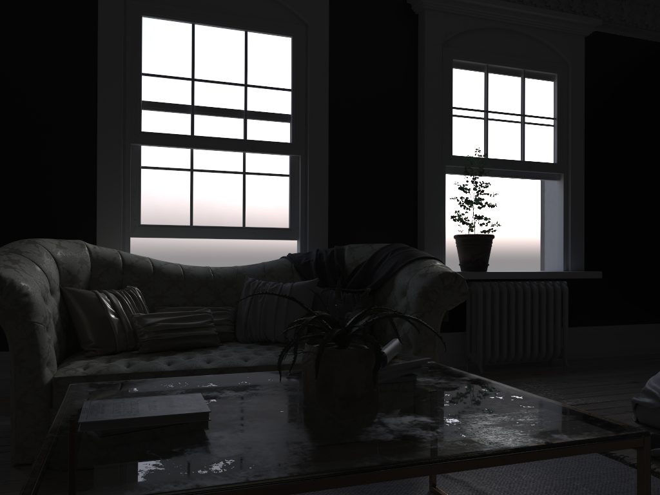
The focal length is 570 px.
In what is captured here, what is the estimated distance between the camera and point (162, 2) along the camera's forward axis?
4.50 m

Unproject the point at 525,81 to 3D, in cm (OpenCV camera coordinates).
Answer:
(194, -176, 566)

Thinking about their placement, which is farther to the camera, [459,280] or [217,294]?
[217,294]

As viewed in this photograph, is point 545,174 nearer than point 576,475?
No

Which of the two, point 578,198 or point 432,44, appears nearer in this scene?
point 432,44

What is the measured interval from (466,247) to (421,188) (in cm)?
68

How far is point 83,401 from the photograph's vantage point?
68.8 inches

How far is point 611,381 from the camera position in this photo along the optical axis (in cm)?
480

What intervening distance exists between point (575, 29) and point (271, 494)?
5.98 meters

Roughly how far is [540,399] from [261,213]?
133 inches

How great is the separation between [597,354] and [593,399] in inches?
79.4

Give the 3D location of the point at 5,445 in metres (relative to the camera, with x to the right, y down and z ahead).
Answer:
(-1.75, 1.00, 3.08)

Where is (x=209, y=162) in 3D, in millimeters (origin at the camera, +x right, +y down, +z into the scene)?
(-989, -787, 4676)

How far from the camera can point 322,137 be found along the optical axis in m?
4.89

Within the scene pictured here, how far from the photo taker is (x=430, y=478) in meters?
2.46

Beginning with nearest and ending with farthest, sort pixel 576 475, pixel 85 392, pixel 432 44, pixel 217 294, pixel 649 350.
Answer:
pixel 85 392, pixel 576 475, pixel 217 294, pixel 432 44, pixel 649 350

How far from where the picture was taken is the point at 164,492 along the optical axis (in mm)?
1062

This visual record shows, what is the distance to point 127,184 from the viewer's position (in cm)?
439

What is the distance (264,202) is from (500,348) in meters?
2.54

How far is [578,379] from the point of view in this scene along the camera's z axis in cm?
486

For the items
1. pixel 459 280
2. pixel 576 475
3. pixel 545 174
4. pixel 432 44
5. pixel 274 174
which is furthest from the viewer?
pixel 545 174

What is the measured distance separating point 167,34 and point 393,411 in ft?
12.8

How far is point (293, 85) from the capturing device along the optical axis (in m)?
4.84
